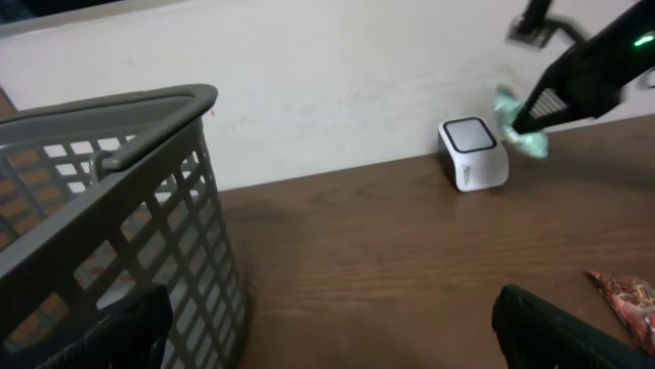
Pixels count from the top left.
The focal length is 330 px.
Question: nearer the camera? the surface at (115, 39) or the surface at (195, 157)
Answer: surface at (195, 157)

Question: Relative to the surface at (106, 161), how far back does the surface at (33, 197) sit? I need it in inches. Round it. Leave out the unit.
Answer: 8

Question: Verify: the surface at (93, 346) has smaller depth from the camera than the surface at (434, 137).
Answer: yes

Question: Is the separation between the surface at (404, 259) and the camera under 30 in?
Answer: yes

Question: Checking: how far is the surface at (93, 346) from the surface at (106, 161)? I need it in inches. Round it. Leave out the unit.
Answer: 6

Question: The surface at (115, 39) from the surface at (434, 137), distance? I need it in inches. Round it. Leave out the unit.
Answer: 24

